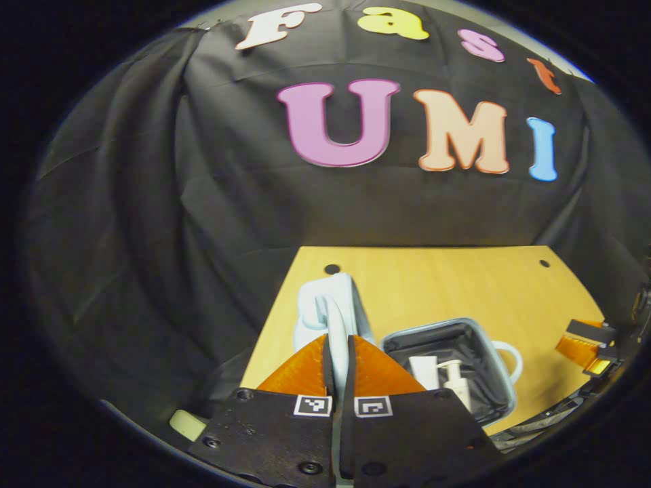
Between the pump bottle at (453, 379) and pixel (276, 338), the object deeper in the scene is pixel (276, 338).
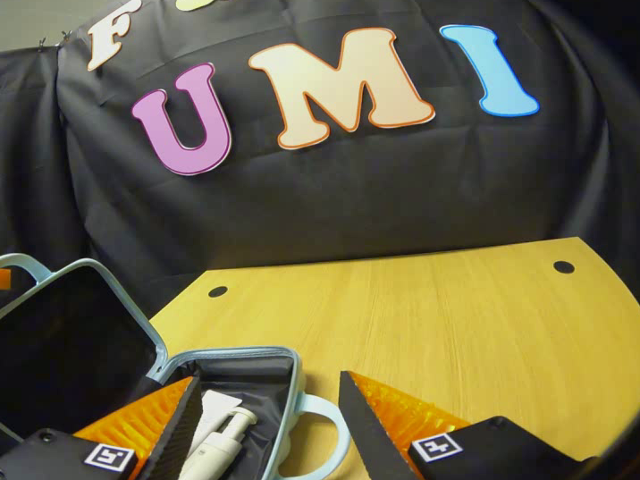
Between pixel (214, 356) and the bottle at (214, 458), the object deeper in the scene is pixel (214, 356).
